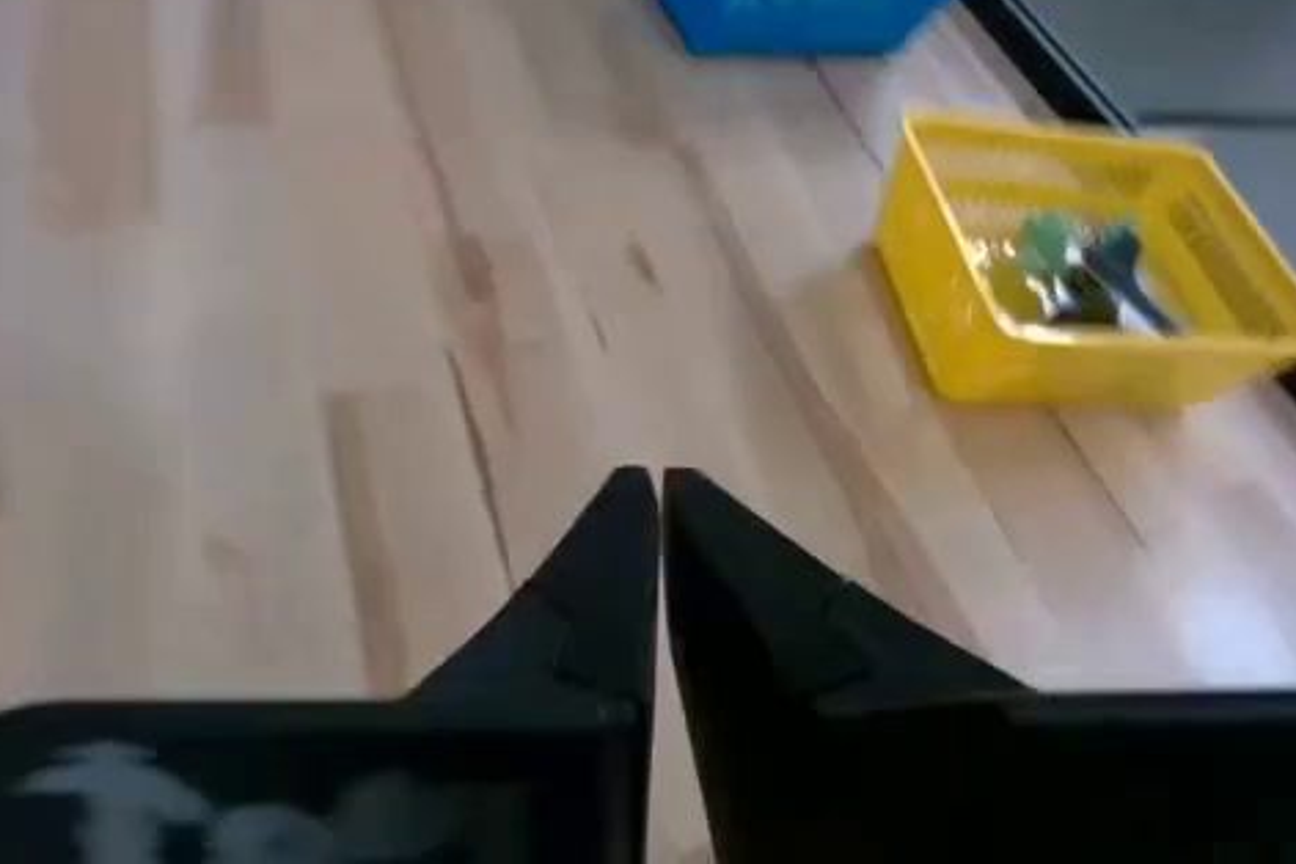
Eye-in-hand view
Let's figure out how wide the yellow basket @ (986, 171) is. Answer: 6.1 in
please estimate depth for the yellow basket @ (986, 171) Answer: 14.8 in
